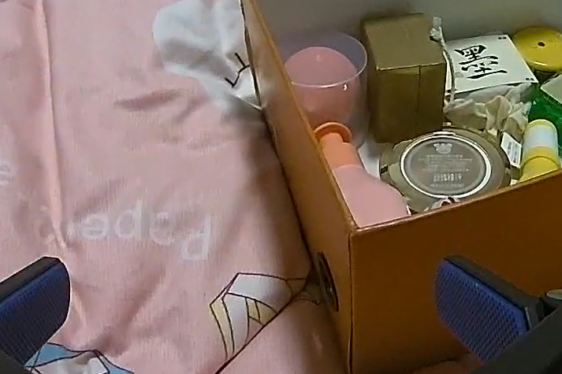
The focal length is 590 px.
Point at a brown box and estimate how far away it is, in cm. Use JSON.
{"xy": [403, 78], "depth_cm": 33.6}
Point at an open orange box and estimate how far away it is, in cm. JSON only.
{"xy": [526, 267], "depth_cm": 20.3}
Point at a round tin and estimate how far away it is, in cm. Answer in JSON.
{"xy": [447, 164], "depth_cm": 30.9}
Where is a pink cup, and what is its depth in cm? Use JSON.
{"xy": [326, 75], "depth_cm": 35.0}
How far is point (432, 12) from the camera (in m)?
0.384
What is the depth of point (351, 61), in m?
0.356
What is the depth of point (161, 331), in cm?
25.9
